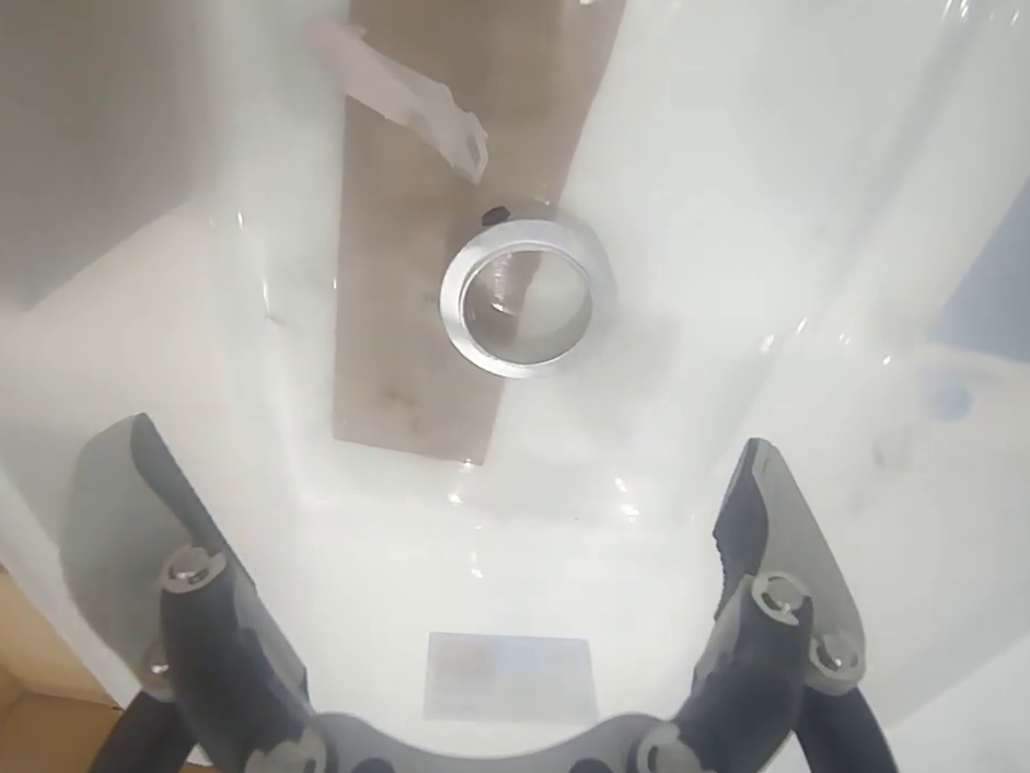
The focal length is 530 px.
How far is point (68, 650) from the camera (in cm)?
35.6
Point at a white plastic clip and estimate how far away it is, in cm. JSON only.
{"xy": [404, 100], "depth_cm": 13.9}
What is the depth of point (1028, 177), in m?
0.14
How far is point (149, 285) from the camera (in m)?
0.17
